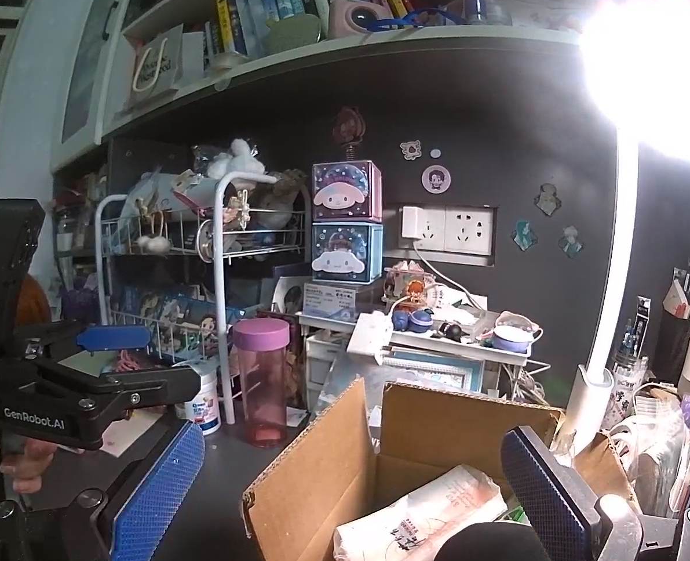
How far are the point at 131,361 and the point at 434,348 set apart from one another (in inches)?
21.13

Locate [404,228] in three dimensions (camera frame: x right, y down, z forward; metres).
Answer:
(0.100, -0.089, 0.599)

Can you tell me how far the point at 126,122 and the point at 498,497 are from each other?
32.71 inches

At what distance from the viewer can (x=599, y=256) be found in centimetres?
46.9

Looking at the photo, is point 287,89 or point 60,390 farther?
point 287,89

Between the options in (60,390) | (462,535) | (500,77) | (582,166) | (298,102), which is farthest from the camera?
(298,102)

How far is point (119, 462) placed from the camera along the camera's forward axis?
0.36m

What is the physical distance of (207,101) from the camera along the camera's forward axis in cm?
51.4

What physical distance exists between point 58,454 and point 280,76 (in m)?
0.62

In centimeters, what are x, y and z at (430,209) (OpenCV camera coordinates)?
(14.8, -12.6, 60.2)

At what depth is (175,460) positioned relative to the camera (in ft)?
0.27

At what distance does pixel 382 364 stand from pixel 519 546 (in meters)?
0.33

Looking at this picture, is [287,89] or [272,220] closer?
[287,89]

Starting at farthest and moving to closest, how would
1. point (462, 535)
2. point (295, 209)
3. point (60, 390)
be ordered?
point (295, 209)
point (462, 535)
point (60, 390)

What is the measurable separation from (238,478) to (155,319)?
0.34 meters

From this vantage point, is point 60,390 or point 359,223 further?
point 359,223

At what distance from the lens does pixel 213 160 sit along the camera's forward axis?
54.8 centimetres

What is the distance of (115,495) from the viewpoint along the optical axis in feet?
0.20

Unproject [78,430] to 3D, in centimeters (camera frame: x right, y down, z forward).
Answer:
(-11.3, 5.9, 10.9)

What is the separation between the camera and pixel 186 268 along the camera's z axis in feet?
2.70

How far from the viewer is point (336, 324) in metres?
0.50

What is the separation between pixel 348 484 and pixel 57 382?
0.641ft

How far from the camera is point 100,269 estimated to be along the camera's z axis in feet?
1.94
